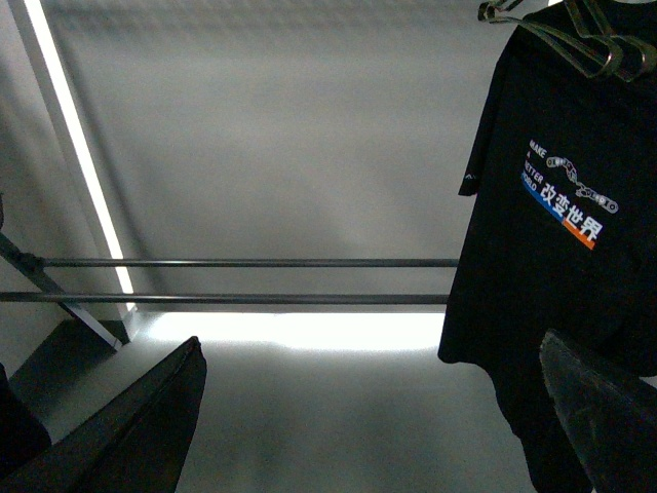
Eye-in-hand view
1. Give me the direct distance from point (591,182) to point (60,66). I need it in inches.
71.3 in
2. Now determine: point (60,66) or point (566,233), which is farther from the camera?
point (60,66)
3. Let me know the depth of point (632,290). I need it in inches.
18.1 in
4. Depth-wise, which is further back, point (591,182) or point (167,428)?
point (591,182)
5. Guess how far point (188,425) is from the lens. I need it in inches.
3.6 in
6. Camera-to-point (79,166) range in inches?
66.4 in
